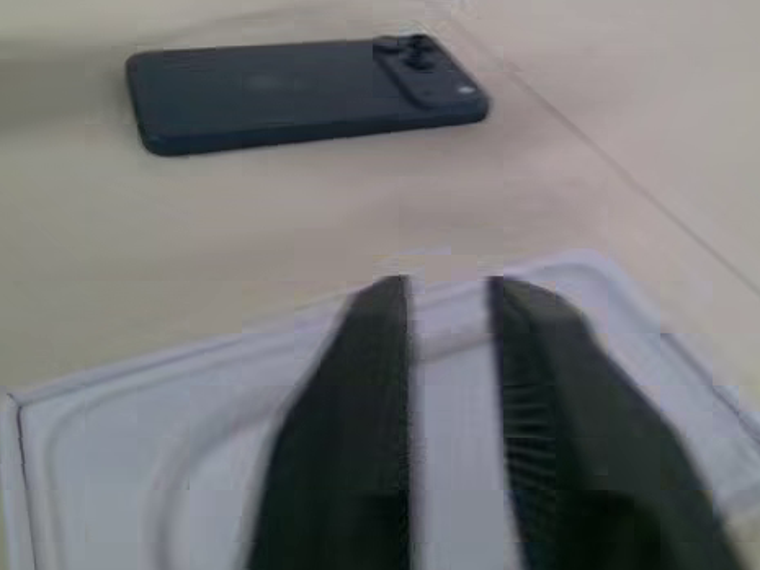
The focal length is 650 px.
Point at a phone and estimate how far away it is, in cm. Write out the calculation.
Pixel: (386, 79)
Edges: (133, 105), (476, 83)
Size in the image = sqrt((476 - 133)^2 + (105 - 83)^2) = 344 px
Physical size ≈ 15.7 cm
Depth = focal length * physical size / size in the image = 650 * 15.7 / 344 = 29.7 cm
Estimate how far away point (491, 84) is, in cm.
34.3
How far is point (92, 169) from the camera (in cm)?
24.7
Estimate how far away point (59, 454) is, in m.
0.149
